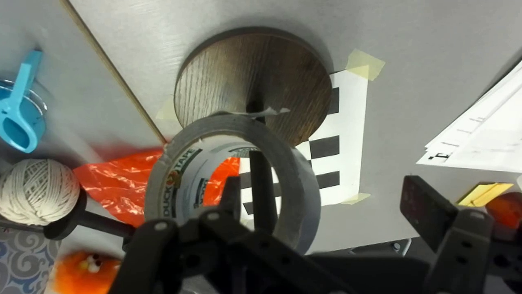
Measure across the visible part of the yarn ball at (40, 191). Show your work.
Actual span ≈ 7.6 cm
Edges: (40, 159), (40, 225)
Span in pixels = 225 - 159 = 66 px
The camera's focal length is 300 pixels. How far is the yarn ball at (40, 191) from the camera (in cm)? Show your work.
Distance = focal length * actual span / span in pixels = 300 * 7.6 / 66 = 34.5 cm
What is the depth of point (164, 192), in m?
0.18
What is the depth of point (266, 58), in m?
0.28
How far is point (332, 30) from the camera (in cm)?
28.1
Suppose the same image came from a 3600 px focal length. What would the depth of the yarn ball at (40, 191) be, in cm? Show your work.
Distance = focal length * actual span / span in pixels = 3600 * 7.6 / 66 = 414.5 cm
